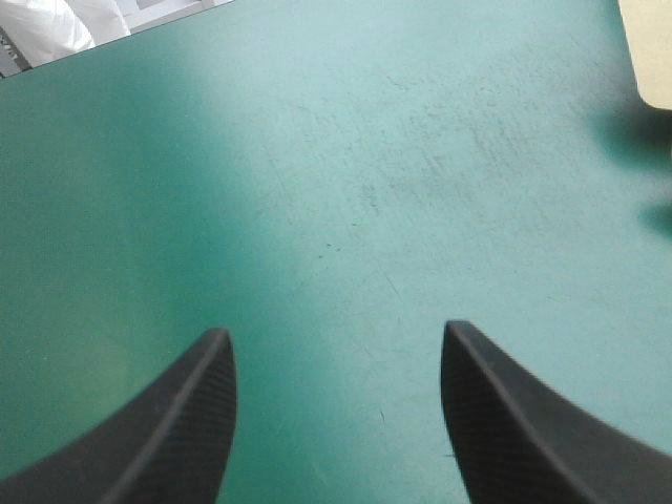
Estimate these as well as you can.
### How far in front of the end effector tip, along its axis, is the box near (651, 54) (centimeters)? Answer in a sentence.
The axial distance from the jaws to the box near (651, 54) is 35.2 centimeters.

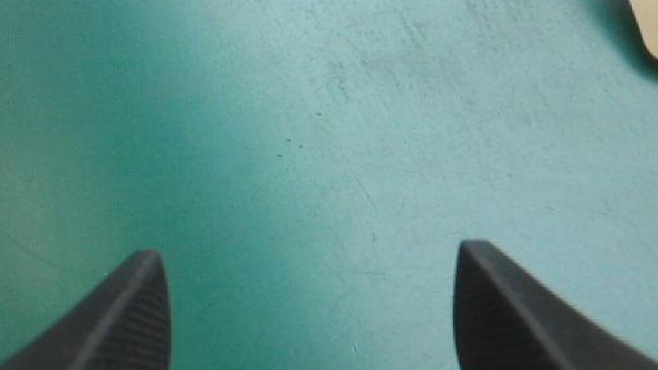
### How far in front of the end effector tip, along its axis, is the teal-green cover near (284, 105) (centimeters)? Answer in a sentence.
The axial distance from the jaws to the teal-green cover near (284, 105) is 34.9 centimeters.

